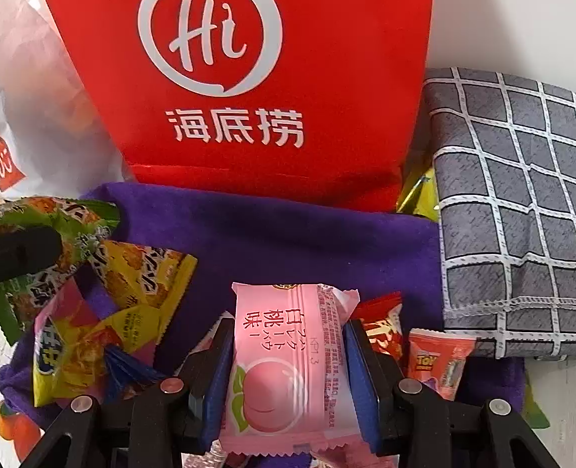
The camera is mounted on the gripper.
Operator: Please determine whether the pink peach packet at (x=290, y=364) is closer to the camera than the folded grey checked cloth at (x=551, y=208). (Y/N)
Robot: Y
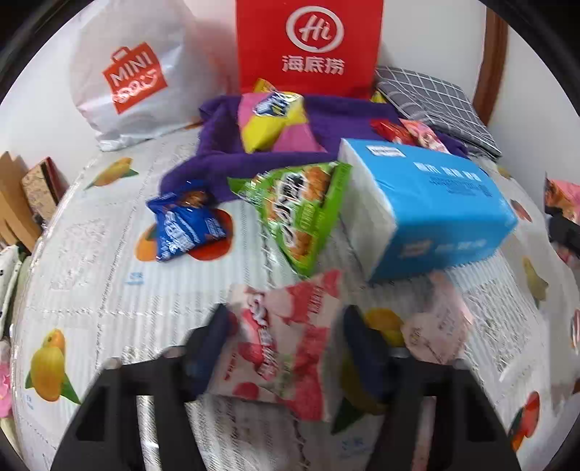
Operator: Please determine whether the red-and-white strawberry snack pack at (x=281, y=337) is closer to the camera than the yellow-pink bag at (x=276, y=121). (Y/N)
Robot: Y
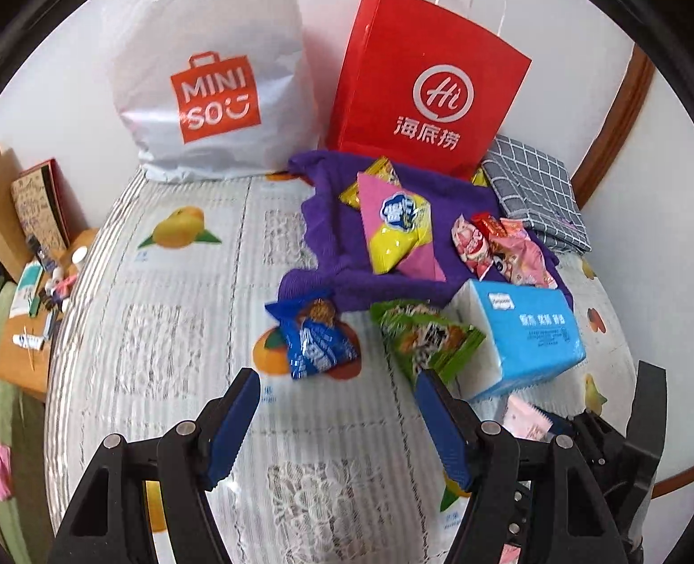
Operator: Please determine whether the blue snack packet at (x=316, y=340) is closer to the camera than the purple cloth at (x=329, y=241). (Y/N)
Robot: Y
